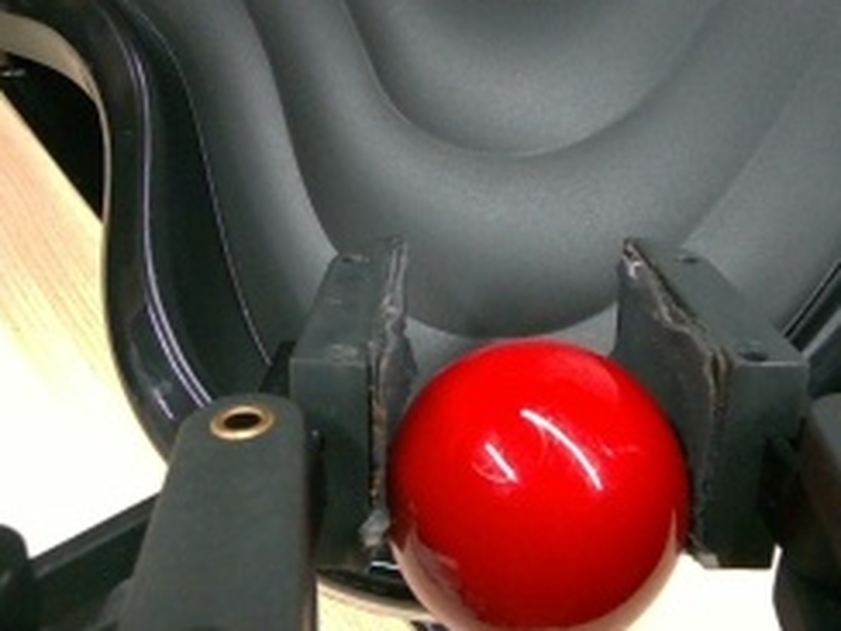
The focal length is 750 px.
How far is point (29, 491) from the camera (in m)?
0.211
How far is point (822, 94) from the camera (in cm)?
14.7
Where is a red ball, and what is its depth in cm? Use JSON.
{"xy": [535, 467], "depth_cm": 7.4}
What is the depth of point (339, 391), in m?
0.074
